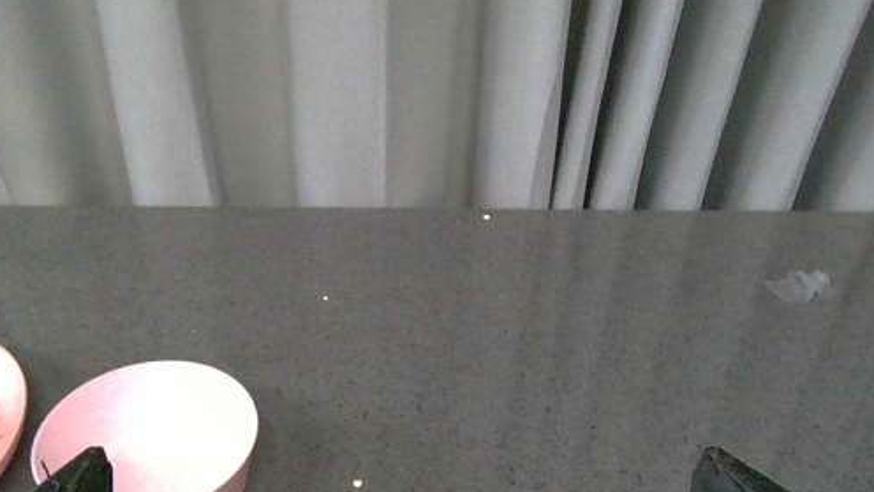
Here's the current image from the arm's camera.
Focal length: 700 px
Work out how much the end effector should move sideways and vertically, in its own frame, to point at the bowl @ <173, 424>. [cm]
Left: 11.6 centimetres; down: 21.2 centimetres.

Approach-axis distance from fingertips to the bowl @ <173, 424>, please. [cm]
About 26.8 centimetres.

